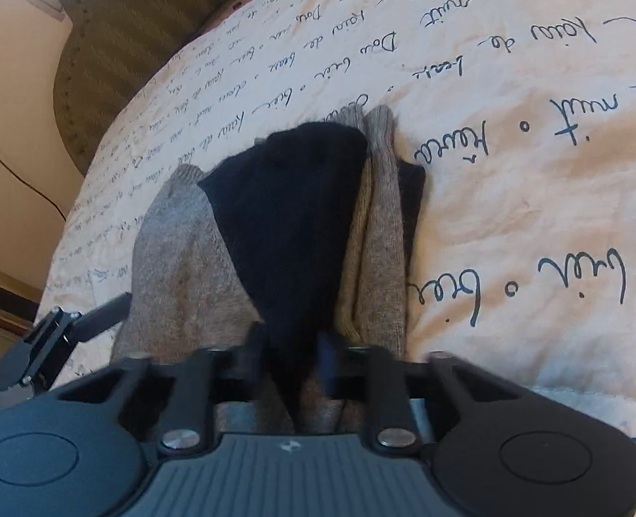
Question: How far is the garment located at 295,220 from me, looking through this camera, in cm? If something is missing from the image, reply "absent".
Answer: 16.6 centimeters.

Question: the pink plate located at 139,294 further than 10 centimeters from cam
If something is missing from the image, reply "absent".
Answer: absent

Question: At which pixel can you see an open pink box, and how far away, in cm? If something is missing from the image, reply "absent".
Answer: absent

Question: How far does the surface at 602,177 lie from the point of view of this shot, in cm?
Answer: 10.6 centimeters.

